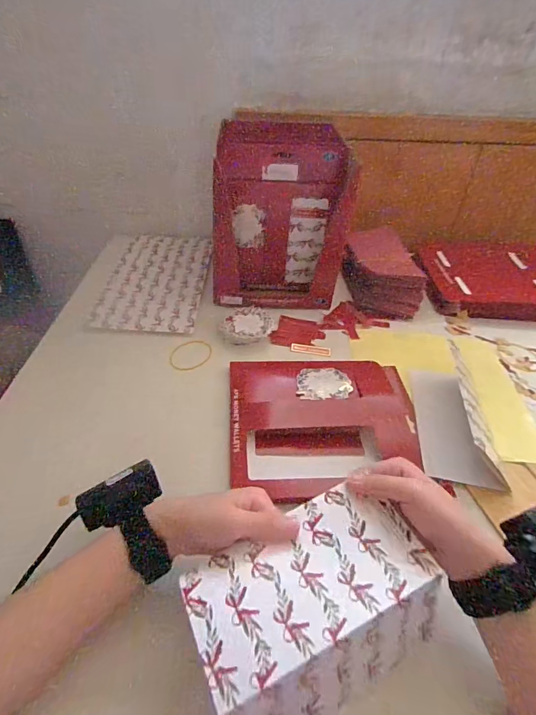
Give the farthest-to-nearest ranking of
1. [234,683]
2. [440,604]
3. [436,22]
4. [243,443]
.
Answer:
[436,22], [243,443], [440,604], [234,683]

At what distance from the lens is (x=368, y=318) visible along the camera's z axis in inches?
26.17

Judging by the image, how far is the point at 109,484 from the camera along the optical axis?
0.356m

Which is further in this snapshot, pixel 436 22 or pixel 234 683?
pixel 436 22

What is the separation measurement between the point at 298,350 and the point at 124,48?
23.61 inches

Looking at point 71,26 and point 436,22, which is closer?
point 71,26

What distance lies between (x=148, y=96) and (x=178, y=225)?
0.820 ft

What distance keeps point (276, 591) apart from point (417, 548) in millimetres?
110

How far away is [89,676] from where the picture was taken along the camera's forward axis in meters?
0.307

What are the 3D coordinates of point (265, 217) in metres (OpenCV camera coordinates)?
(-0.006, -0.228, 0.617)

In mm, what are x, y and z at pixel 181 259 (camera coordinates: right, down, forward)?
(-172, -196, 751)

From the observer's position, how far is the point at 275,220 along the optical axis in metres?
0.622

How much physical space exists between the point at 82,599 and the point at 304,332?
0.432 metres

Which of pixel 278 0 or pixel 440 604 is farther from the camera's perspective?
pixel 278 0

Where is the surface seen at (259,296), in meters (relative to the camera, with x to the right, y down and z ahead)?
(-0.016, -0.105, 0.658)

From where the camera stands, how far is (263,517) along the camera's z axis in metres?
0.330

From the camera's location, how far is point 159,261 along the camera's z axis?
0.743 m

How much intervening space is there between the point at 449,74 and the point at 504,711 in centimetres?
88.0

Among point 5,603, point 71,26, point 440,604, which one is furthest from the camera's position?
point 71,26

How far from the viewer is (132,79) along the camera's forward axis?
2.134ft

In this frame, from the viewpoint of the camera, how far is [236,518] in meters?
0.329

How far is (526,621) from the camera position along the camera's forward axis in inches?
12.40

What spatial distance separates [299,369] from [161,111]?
0.563 meters
